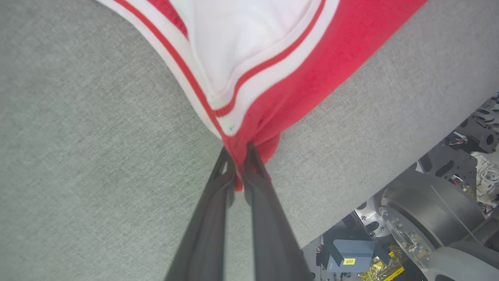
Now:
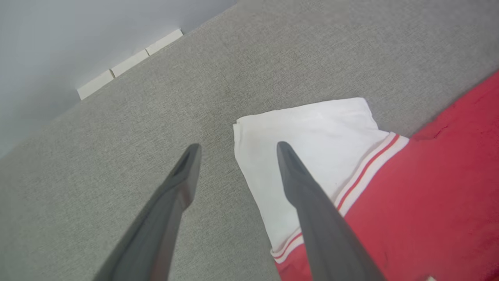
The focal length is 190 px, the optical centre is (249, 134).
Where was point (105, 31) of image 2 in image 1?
out of view
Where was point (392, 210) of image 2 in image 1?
out of view
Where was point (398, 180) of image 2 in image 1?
out of view
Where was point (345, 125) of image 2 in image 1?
out of view
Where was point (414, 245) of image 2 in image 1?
out of view
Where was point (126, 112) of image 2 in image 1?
out of view
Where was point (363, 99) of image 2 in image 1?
out of view
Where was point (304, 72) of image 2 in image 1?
out of view
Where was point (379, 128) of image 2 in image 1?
out of view
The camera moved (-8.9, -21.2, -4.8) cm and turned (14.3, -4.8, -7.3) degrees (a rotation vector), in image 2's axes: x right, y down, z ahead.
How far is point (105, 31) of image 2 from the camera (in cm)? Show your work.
Same point in image 1: out of view, so can't triangulate
Depth ≈ 30.7 cm
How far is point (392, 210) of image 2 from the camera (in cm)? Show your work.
Same point in image 1: out of view, so can't triangulate
Depth ≈ 18.5 cm
